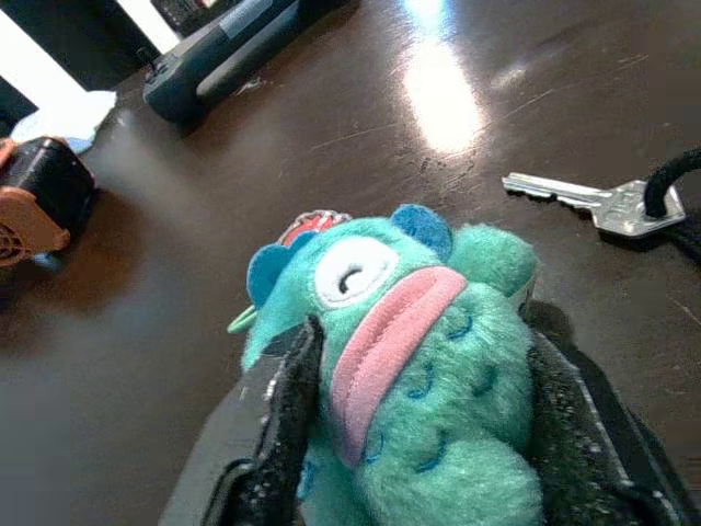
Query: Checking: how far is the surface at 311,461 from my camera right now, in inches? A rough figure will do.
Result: 4 inches
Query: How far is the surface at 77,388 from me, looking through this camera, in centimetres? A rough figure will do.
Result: 22 centimetres
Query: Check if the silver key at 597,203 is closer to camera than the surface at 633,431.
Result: no
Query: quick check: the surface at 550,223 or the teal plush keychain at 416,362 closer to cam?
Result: the teal plush keychain at 416,362
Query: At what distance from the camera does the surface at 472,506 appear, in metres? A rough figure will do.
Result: 0.08 metres
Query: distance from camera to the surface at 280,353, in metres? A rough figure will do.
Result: 0.09 metres
